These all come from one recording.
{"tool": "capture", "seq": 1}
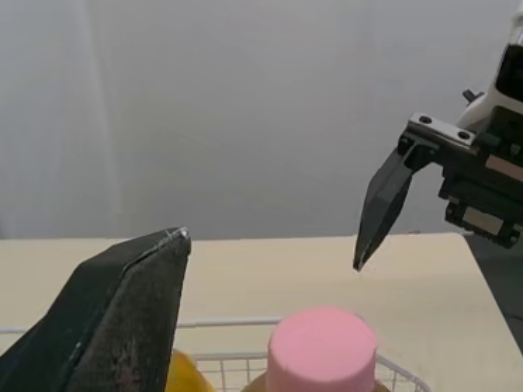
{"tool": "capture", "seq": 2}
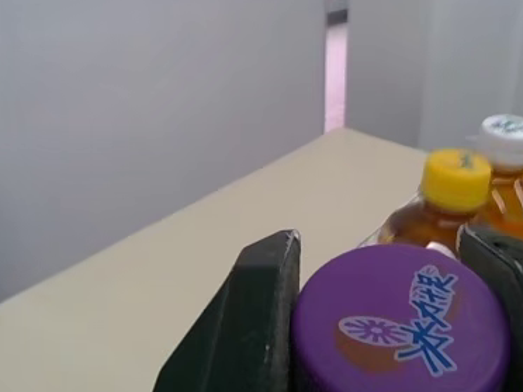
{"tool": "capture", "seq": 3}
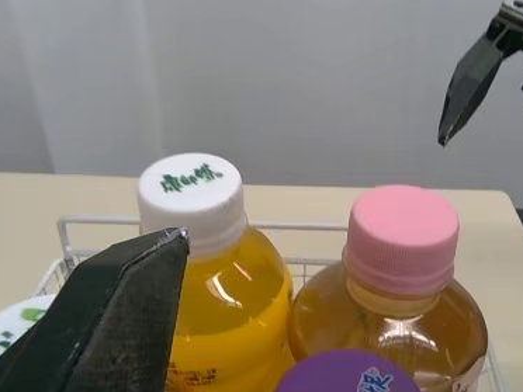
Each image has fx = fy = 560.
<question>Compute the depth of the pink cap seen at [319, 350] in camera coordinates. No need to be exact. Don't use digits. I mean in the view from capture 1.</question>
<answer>sixteen centimetres</answer>
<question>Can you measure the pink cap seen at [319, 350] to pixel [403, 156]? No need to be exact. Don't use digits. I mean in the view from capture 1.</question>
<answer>eleven centimetres</answer>
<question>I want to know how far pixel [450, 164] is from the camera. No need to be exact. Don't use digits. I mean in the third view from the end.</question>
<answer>twenty-four centimetres</answer>
